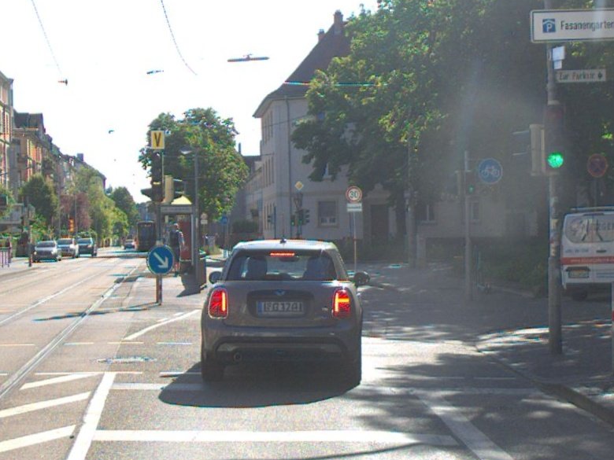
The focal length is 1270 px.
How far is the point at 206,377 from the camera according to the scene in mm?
13063

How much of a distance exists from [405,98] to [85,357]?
22093 millimetres

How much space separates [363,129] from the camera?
7657 centimetres

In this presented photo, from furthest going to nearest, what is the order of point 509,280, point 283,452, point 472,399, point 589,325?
point 509,280 → point 589,325 → point 472,399 → point 283,452

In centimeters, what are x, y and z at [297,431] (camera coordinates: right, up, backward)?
(-7, -152, -1004)

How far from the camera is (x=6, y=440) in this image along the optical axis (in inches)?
369

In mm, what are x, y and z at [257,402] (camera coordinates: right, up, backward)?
(-457, -1515, -11666)

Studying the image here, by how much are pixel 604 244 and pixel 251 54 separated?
25.7m

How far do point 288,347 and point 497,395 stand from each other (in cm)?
210

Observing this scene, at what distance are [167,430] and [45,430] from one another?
0.95 meters

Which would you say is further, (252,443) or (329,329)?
(329,329)

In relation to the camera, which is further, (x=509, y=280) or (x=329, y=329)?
(x=509, y=280)

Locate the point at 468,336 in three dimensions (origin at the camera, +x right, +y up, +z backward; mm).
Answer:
(2491, -1561, -19606)

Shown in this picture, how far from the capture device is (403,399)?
12.1 meters

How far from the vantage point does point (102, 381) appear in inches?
517

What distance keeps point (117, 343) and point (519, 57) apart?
63.2 ft

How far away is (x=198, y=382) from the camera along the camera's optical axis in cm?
1308

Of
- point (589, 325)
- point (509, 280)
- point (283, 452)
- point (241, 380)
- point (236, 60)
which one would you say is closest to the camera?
point (283, 452)

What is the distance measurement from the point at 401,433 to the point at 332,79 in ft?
214

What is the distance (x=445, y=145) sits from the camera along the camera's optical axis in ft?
121

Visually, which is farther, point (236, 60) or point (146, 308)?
point (236, 60)

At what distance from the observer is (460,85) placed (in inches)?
1409

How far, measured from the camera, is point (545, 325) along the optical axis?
2126cm
